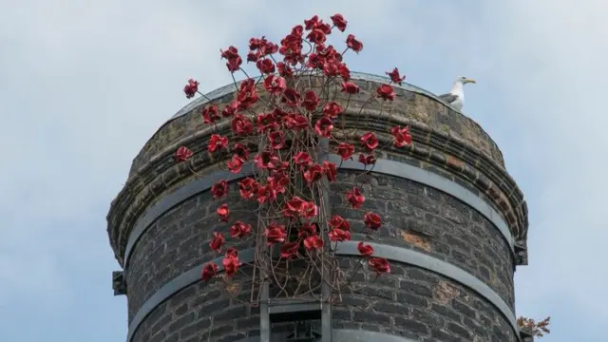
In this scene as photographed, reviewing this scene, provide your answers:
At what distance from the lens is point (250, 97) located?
15.4 m

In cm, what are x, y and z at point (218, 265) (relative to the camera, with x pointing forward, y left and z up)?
(1527, 77, -85)

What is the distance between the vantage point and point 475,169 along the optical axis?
16.4 metres

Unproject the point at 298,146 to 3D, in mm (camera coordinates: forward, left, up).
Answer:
(15406, 47, 219)

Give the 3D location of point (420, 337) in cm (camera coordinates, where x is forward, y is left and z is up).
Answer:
(1477, -101, -145)

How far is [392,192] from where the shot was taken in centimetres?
1569

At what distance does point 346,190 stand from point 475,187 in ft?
5.11

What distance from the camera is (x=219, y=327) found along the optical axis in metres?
14.9

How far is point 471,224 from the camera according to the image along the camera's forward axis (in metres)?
16.1

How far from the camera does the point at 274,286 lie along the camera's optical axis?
581 inches

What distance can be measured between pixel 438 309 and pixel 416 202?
1.15m

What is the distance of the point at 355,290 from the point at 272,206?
3.48ft

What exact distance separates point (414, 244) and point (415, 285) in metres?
0.46

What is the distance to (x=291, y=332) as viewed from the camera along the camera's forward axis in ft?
47.6

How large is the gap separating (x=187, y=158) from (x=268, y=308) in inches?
87.1

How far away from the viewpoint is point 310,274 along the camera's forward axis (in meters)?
14.7

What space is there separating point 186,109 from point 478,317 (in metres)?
3.70

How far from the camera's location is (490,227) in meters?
16.4
